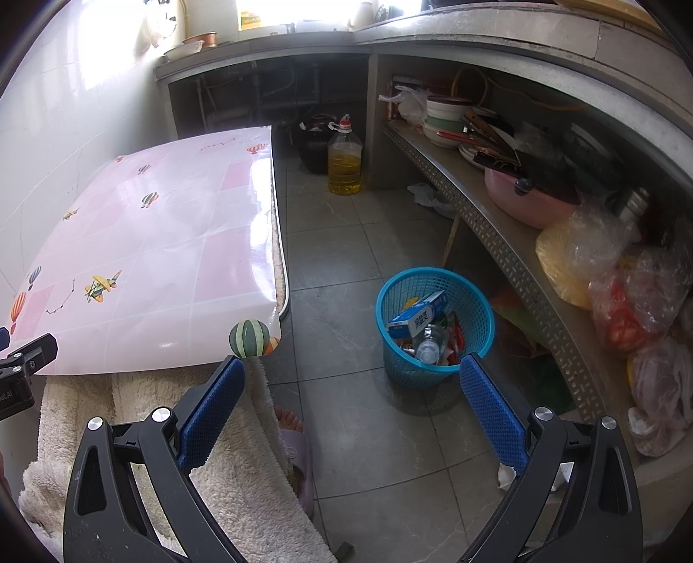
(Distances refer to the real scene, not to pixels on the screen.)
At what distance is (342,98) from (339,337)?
134.2 cm

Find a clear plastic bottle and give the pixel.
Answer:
(429,345)

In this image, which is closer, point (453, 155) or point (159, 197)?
point (159, 197)

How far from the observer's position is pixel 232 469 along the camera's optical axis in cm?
15.3

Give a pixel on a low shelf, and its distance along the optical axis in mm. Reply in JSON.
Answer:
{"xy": [499, 234], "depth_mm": 449}

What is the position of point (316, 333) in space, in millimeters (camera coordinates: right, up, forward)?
(-79, -136, 692)

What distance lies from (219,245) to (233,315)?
0.09 m

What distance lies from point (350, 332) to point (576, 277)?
0.54 meters

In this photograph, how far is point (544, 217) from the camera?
418mm

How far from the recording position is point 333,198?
112.9 centimetres

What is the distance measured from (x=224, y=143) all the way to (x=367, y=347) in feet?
1.92

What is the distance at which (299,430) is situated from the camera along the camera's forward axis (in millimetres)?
498

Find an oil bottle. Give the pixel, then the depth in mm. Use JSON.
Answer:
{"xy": [344, 160], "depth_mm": 1076}

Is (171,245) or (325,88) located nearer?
(171,245)

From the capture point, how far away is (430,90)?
80.2 centimetres

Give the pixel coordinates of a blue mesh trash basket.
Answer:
(473,343)

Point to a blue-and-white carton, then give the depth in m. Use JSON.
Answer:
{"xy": [418, 319], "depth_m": 0.455}

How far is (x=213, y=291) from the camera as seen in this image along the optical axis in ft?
0.65

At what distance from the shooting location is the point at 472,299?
528 millimetres

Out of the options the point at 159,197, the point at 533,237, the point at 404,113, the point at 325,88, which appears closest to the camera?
the point at 159,197

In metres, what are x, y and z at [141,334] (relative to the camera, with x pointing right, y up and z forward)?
(-0.167, -0.042, 0.166)

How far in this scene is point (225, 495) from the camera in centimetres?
13.2
